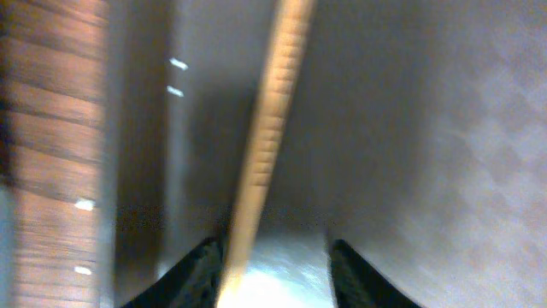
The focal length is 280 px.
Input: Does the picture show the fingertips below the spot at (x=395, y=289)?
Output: no
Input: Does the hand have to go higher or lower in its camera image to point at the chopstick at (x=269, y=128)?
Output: up
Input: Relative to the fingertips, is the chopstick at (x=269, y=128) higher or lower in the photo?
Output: higher
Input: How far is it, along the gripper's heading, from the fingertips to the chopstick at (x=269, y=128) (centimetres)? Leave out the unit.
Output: 1.6
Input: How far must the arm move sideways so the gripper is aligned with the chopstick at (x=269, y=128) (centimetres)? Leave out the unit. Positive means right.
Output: -0.1
